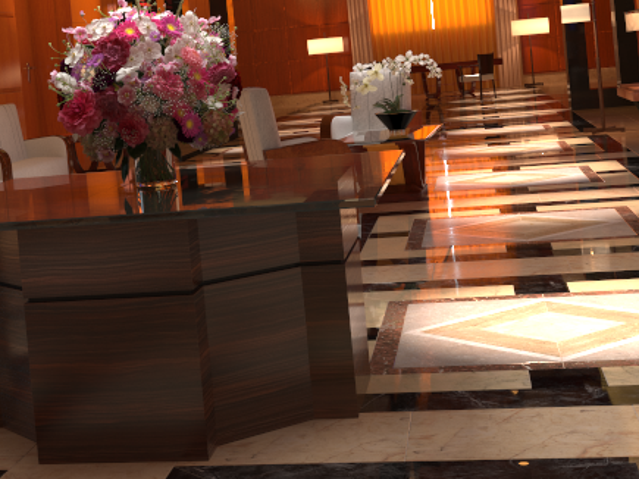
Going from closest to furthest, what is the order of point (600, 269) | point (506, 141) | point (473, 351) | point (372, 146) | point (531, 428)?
1. point (531, 428)
2. point (473, 351)
3. point (600, 269)
4. point (372, 146)
5. point (506, 141)

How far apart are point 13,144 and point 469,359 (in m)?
8.30

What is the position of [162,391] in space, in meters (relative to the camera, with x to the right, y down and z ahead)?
(-0.46, 0.44, 3.83)

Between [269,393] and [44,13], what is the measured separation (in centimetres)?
1185

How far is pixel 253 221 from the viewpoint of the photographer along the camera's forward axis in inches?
158

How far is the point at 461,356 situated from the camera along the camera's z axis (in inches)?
193

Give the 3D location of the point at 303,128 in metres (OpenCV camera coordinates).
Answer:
(-0.25, -1.75, 20.69)

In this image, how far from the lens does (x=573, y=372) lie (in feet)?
15.0

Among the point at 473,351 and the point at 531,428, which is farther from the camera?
the point at 473,351

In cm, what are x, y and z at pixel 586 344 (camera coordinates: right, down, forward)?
(96, 37, 496)

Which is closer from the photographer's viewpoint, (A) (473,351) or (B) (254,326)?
(B) (254,326)

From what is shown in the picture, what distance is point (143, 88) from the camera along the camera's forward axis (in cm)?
413

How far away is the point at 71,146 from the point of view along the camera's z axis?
13621 mm

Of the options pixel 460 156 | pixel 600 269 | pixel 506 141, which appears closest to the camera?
pixel 600 269

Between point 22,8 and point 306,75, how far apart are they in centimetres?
1676

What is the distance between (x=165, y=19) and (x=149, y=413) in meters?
1.26

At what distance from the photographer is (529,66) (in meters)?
30.7

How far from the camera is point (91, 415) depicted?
12.7ft

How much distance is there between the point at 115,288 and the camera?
3.80 metres

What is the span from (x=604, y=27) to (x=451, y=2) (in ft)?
11.4

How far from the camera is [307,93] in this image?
31.4 meters

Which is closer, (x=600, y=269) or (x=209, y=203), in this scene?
(x=209, y=203)

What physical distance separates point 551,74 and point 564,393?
27.1m
